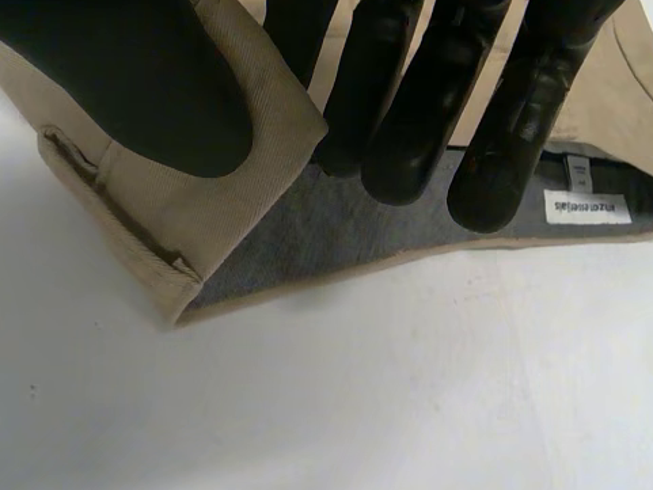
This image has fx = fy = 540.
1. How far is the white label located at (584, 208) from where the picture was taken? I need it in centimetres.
roughly 27.8 centimetres
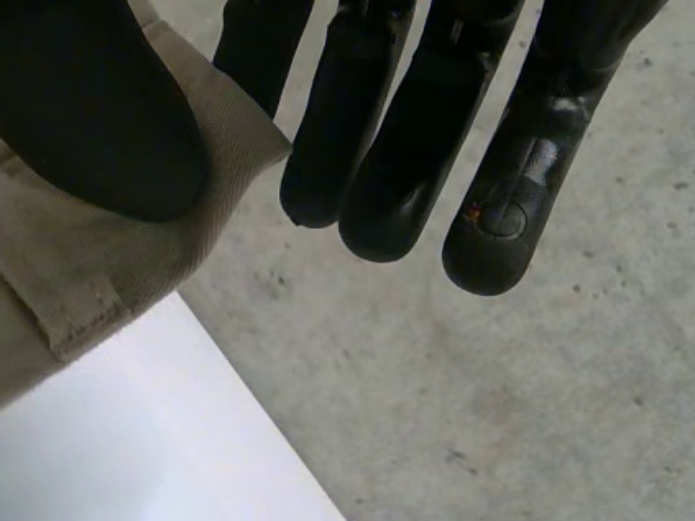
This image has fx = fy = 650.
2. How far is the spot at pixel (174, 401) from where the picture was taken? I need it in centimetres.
roughly 40.3 centimetres
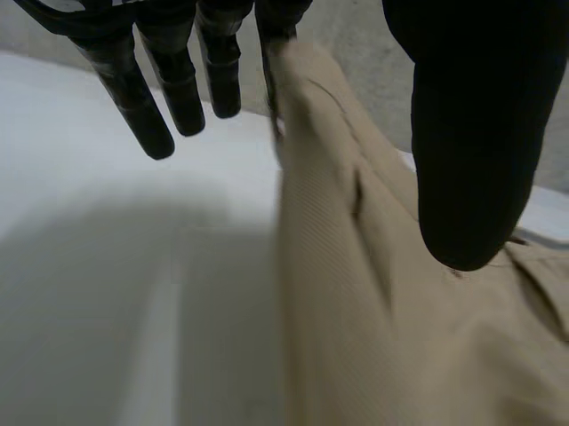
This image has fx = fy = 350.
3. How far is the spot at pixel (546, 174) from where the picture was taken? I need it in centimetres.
roughly 77.0 centimetres
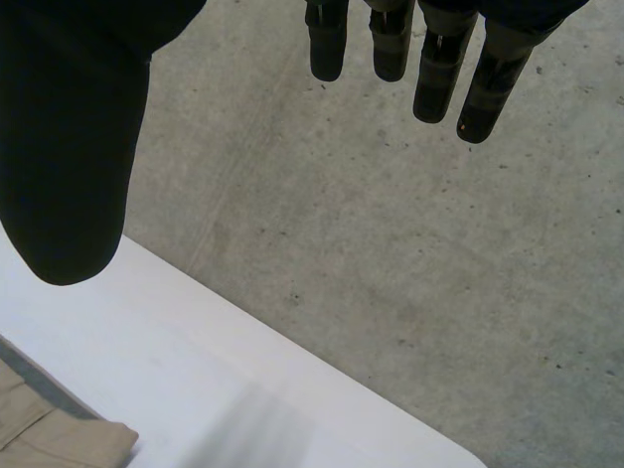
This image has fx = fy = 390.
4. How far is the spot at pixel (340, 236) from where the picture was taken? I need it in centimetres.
roughly 69.3 centimetres
